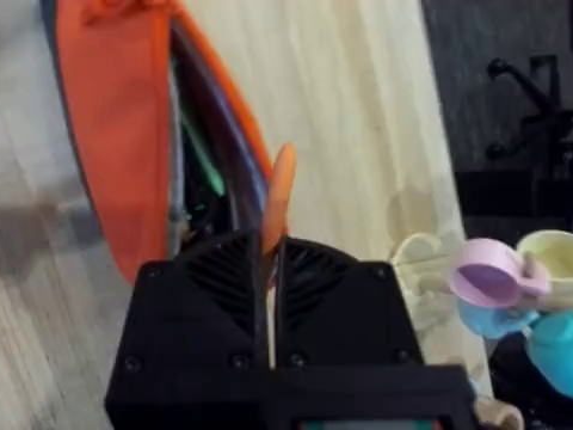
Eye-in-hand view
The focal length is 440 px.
[request] Looking at this photo, is the bag located at (122, 131) farther from the camera than the orange pen located at (281, 204)?
[reply] Yes
[request] how far is it the bag located at (122, 131) to the orange pen located at (281, 204)
Measure in inches. Digits only.
[reply] 4.0
[request] Tell me the distance between the camera and the spot at pixel (449, 135). Measure in inches. Digits only.
[reply] 77.5
[request] Roughly how far is the spot at pixel (450, 84) from the spot at pixel (401, 73) in the actual scene in inches? Digits only.
[reply] 66.7
